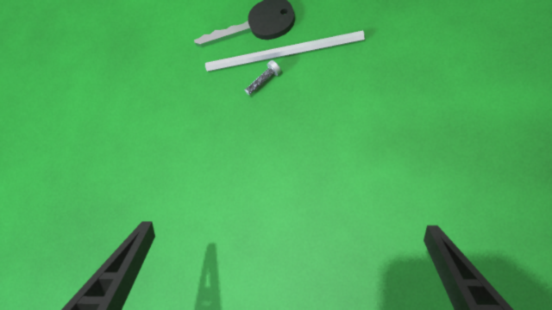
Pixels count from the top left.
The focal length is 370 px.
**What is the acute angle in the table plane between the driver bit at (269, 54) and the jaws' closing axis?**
6 degrees

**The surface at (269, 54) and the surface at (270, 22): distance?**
21 mm

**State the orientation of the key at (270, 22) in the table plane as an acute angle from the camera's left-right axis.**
21 degrees

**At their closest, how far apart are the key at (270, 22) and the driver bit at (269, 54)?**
9 mm

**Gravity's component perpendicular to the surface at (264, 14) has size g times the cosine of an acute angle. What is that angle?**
0 degrees

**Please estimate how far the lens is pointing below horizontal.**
64 degrees

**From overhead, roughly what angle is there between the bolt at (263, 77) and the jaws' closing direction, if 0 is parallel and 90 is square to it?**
44 degrees

